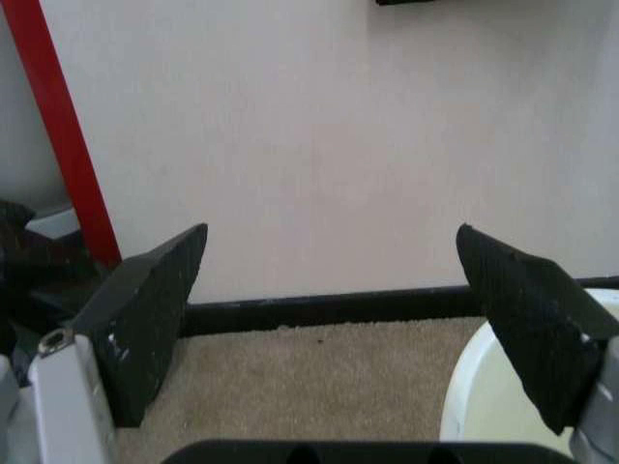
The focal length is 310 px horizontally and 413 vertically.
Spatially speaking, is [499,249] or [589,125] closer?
[499,249]

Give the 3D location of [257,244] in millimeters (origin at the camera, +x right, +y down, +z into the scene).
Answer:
(-86, 11, 530)

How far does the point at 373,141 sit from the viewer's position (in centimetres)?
46.4

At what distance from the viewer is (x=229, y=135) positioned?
45.7cm

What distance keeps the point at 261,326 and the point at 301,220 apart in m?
0.182

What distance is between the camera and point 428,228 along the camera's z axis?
523mm

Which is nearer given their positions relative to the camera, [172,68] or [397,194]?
[172,68]

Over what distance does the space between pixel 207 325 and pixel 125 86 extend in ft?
1.080

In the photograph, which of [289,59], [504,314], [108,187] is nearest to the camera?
[504,314]

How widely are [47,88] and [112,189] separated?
0.650ft

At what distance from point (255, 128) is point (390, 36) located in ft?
0.669

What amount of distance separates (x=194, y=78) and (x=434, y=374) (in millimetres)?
495

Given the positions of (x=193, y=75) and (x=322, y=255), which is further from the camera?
(x=322, y=255)

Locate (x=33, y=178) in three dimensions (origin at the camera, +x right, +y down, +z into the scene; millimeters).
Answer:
(-591, -92, 665)

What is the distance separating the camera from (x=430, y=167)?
0.481 metres

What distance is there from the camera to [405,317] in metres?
0.587

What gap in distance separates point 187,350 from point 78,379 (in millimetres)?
557

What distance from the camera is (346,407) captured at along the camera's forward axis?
0.483 m

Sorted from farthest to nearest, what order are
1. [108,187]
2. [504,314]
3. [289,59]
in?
[108,187] → [289,59] → [504,314]

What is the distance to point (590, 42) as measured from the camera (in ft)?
1.359

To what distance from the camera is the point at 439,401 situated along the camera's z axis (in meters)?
0.480

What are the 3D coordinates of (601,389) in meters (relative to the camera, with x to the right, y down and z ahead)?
(0.067, 0.026, 0.072)

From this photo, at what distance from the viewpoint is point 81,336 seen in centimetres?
7.2
